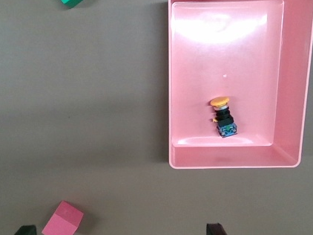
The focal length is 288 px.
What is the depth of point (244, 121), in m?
0.612
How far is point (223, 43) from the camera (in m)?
0.575
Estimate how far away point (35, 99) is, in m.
0.621
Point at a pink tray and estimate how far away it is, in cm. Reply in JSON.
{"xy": [239, 158], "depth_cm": 56.9}
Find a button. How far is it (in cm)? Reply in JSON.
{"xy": [222, 117], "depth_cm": 58.6}
